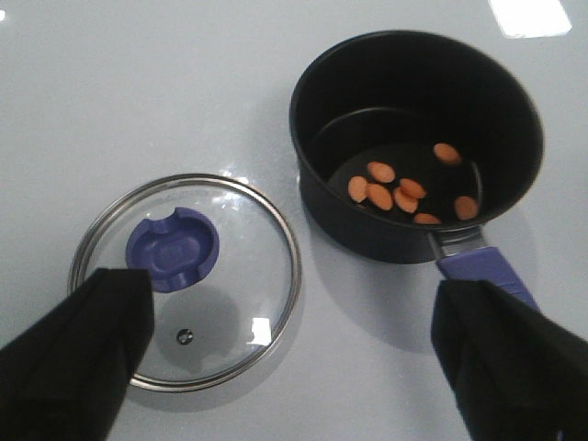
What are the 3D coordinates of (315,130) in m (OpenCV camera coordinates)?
(0.018, -0.061, 0.388)

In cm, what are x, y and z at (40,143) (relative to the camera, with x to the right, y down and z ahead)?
(-22.4, -5.1, 40.3)

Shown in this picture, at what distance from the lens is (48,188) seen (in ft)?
1.254

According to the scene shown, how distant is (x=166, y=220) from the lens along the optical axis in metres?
0.313

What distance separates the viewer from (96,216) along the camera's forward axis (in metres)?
0.372

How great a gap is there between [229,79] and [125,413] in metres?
0.296

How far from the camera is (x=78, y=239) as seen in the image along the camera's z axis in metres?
0.362

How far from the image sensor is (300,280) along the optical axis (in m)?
0.344

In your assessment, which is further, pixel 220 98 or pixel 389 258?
pixel 220 98

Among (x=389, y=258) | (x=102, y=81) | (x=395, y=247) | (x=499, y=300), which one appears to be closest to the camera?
(x=499, y=300)

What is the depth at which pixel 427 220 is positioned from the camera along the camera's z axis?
363mm

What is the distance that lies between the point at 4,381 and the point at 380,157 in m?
0.352

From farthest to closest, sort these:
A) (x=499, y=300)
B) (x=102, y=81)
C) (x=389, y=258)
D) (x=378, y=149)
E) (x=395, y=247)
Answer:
(x=102, y=81)
(x=378, y=149)
(x=389, y=258)
(x=395, y=247)
(x=499, y=300)

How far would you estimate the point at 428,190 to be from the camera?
1.240 feet

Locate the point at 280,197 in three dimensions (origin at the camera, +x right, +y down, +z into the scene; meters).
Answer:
(-0.012, -0.003, 0.380)

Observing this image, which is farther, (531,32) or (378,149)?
(531,32)

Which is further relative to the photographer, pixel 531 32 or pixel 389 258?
pixel 531 32

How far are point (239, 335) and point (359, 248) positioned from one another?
0.108m

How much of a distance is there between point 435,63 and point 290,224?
0.171m

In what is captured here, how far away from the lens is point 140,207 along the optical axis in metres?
0.376

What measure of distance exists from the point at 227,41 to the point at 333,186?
0.646 ft

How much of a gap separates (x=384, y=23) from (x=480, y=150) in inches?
7.38

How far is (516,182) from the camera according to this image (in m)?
0.300
